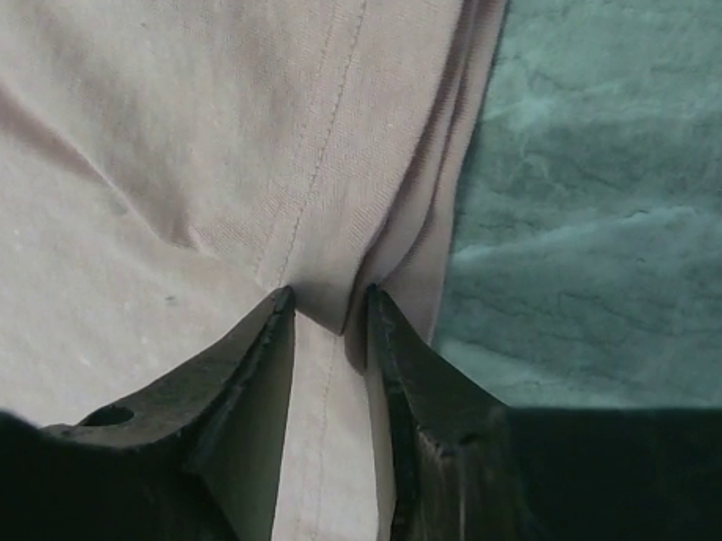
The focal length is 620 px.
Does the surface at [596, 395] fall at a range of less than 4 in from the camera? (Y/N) N.
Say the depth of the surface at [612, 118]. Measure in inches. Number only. 4.6
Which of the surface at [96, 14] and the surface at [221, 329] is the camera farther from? surface at [221, 329]
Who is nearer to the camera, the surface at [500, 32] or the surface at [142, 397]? surface at [142, 397]
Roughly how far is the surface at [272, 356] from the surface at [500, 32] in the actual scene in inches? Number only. 3.0
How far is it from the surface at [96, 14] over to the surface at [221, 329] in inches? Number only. 3.5
